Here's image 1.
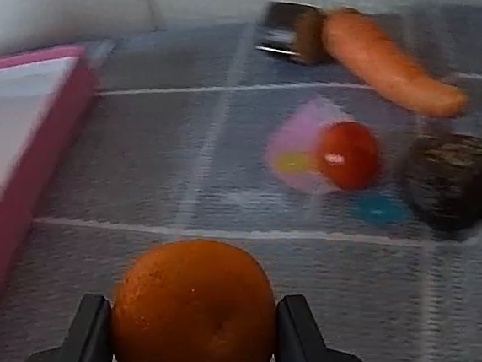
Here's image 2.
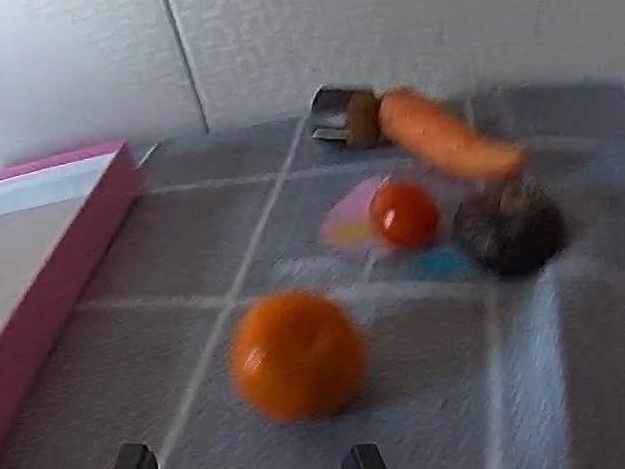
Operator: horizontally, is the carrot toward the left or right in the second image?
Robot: Right
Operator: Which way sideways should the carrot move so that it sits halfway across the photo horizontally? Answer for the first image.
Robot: Left
